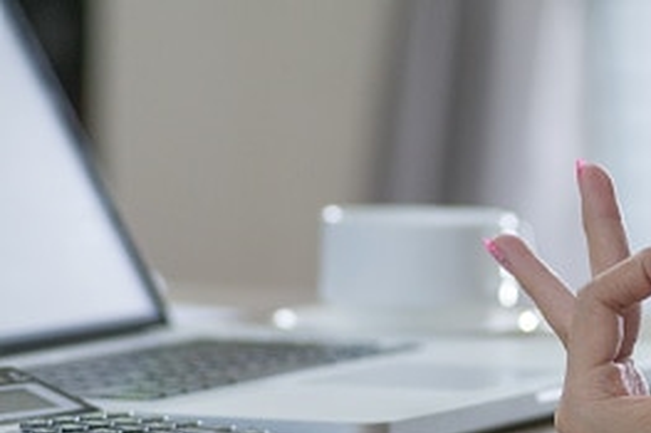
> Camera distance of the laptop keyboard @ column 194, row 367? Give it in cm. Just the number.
217.0
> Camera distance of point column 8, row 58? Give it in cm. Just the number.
240.4
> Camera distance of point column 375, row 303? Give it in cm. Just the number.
250.2
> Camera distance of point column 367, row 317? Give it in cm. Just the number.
250.6
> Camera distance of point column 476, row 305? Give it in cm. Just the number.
247.9
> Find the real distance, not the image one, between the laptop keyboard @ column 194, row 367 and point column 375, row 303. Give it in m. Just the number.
0.347
